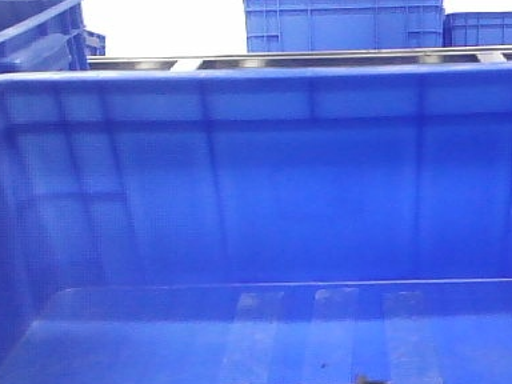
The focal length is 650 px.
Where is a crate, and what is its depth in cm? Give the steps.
Pixel: (384, 18)
Opposite edges: (247, 24), (443, 18)
Apparent size = √((443 - 247)² + (24 - 18)²) = 196 px
Physical size ≈ 35.9 cm
Depth = focal length × physical size / apparent size = 650 × 35.9 / 196 = 119.1 cm
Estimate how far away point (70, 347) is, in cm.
42.2
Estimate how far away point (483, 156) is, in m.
0.424
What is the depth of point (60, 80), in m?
0.404
